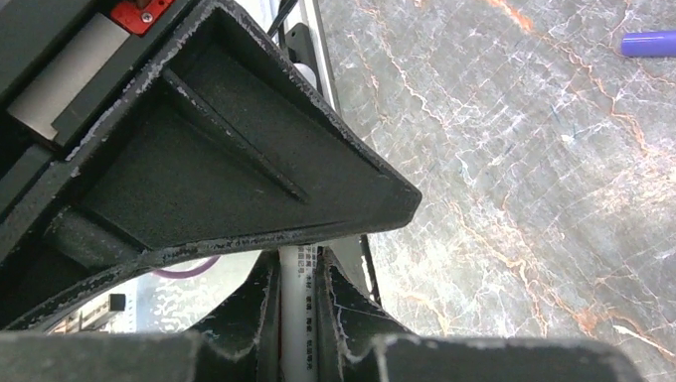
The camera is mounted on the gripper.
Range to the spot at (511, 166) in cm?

Approximately 28.7 cm.

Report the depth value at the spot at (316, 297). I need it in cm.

Approximately 11.4 cm.

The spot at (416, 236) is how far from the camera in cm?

Approximately 32.6 cm.

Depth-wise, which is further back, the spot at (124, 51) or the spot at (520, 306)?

The spot at (520, 306).

